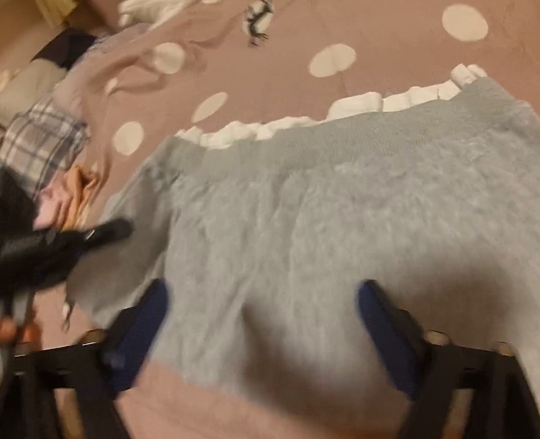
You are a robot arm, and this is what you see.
Give me the depth of the spot at pixel (458,190). Answer in cm. Just the number. -> 14.1
Along the camera's depth axis, how much farther is the spot at pixel (99,107) than the spot at pixel (259,429)? Answer in cm. Just the number. -> 38.3
How far off is the spot at pixel (474,336) from whoever took this picture? Answer in cm. Just the number. -> 9.9
What depth does the camera see the spot at pixel (390,53) at? Answer in cm. Just the number. -> 26.1
